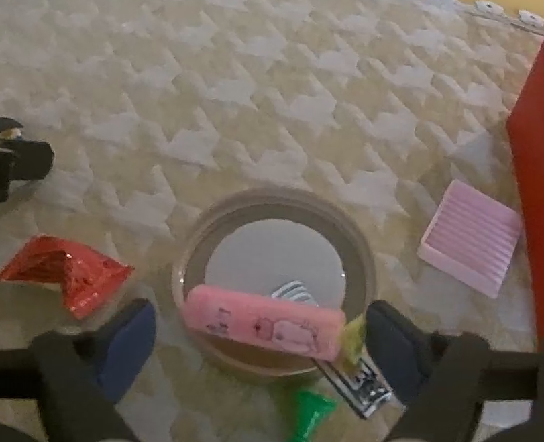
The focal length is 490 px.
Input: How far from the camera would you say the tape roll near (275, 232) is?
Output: ~196 mm.
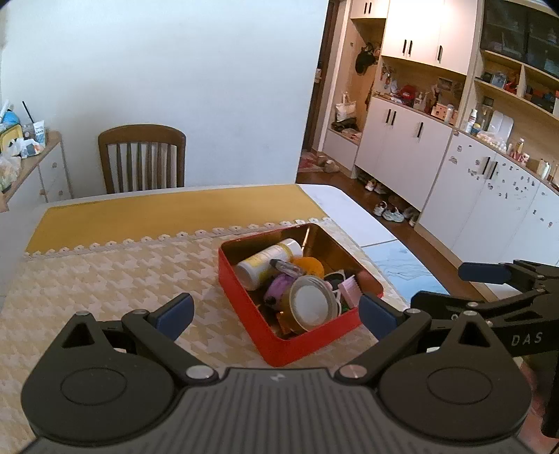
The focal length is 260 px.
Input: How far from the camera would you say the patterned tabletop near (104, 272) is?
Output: ~358 mm.
